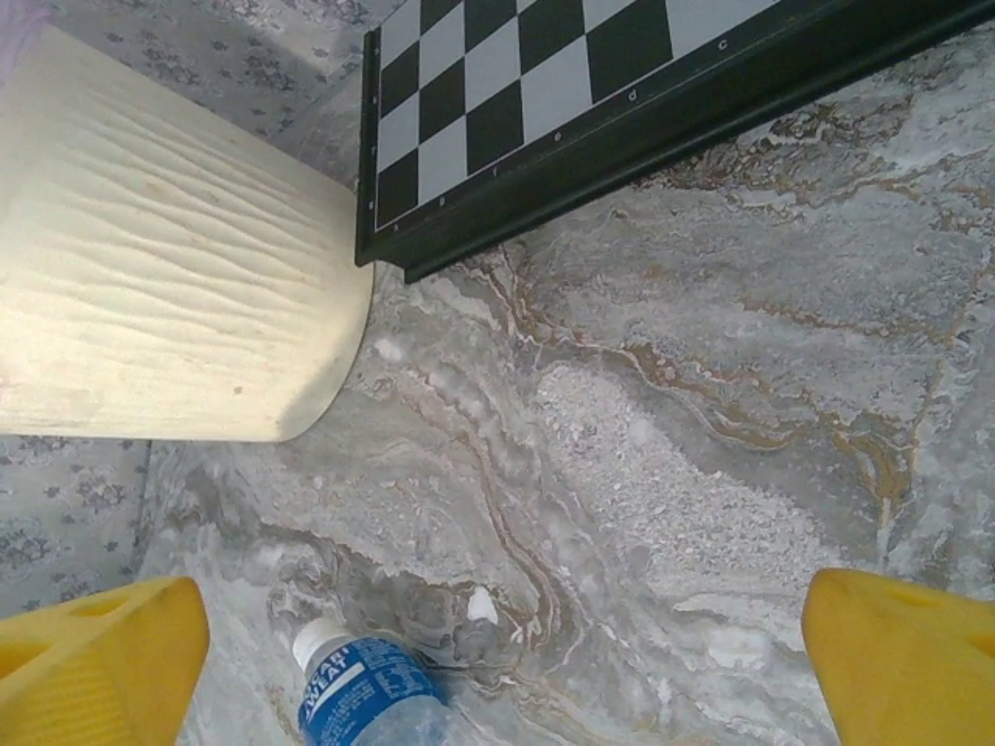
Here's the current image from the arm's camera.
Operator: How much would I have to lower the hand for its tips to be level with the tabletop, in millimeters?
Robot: The drop is 167 mm.
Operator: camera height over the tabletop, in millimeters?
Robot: The camera is at 241 mm.
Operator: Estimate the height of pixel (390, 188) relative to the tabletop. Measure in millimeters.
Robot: Its height is 41 mm.
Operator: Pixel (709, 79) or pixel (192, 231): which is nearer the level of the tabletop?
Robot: It's pixel (709, 79).
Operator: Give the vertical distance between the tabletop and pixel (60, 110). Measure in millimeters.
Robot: It's 199 mm up.
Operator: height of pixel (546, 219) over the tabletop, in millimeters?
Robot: Its height is 0 mm.
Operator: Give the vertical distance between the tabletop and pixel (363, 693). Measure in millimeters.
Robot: It's 50 mm up.
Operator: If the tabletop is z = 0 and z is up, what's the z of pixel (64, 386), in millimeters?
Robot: Its height is 166 mm.
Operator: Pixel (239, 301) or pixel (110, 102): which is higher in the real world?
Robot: It's pixel (110, 102).
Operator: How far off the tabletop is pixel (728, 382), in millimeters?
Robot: Its height is 0 mm.
